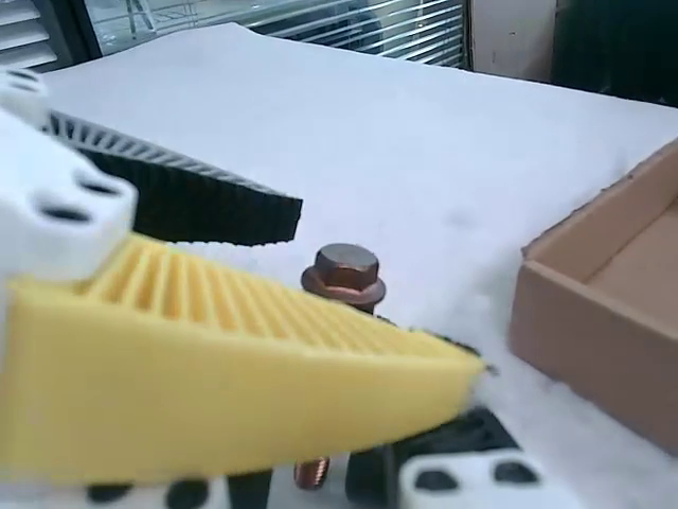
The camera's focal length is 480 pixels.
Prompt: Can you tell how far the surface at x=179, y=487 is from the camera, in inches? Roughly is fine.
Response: 2 inches

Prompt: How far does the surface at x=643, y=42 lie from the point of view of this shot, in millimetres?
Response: 503 millimetres

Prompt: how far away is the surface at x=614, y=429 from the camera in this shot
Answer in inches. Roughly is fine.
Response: 6 inches

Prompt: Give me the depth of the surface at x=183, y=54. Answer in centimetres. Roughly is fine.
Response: 55 centimetres

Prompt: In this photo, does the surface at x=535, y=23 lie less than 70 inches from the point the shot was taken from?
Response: yes

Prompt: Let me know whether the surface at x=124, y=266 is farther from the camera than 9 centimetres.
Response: no

